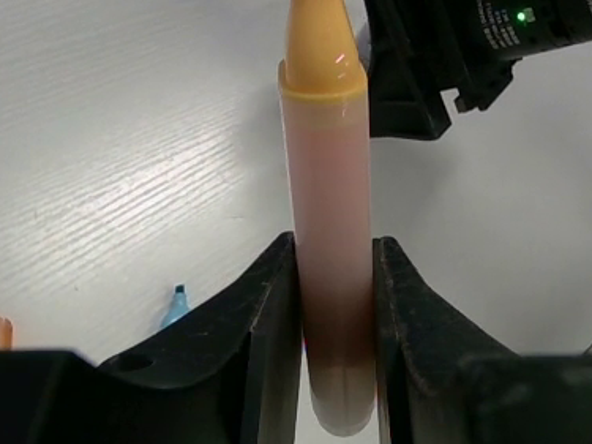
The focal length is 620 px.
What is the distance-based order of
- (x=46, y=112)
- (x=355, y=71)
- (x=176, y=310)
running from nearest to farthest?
(x=355, y=71) → (x=176, y=310) → (x=46, y=112)

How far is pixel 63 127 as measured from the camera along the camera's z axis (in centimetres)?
38.1

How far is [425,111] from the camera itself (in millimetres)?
343

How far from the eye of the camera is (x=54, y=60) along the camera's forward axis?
0.394 meters

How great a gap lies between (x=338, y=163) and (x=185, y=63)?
0.349 meters

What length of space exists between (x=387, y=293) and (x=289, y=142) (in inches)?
1.17

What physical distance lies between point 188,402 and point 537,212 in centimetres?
48.2

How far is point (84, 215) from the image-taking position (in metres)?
0.366

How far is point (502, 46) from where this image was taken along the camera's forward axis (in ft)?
1.049

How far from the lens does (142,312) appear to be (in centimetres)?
35.7

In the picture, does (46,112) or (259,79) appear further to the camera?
(259,79)

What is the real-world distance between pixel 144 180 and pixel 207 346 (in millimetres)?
314

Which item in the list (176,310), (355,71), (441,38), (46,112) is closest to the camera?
(355,71)

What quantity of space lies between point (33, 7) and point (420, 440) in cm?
43.5

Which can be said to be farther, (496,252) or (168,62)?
(496,252)

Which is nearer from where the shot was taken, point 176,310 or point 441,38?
point 441,38

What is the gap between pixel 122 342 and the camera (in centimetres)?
34.9

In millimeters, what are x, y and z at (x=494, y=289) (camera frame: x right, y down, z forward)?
(145, 49, 442)

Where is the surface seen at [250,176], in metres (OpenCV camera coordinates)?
(-0.029, -0.030, 0.409)

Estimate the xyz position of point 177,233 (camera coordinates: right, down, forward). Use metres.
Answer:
(-0.070, 0.006, 0.381)

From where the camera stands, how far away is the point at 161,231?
0.377 m

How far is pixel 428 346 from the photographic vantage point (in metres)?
0.081

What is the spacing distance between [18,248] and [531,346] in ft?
1.105
